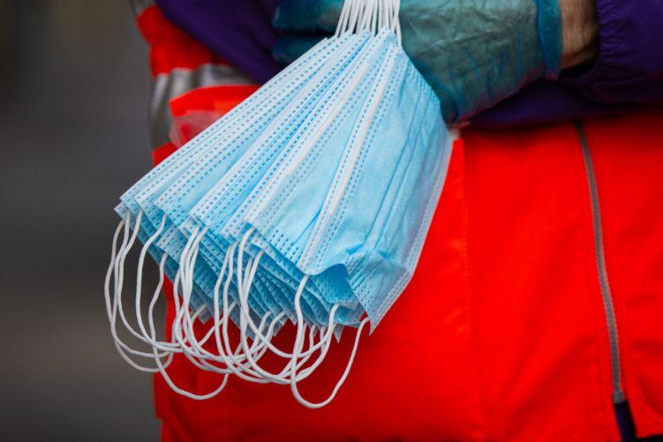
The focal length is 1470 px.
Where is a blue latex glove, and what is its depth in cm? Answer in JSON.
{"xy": [444, 13], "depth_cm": 89.9}
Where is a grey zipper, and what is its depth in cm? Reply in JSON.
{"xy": [602, 267], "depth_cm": 99.4}
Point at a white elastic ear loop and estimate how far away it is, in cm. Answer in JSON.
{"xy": [116, 297], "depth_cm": 81.9}
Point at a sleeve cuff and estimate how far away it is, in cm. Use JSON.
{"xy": [606, 28], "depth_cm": 91.9}
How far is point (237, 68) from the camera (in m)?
0.99
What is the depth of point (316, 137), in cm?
82.4
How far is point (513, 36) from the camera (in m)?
0.92
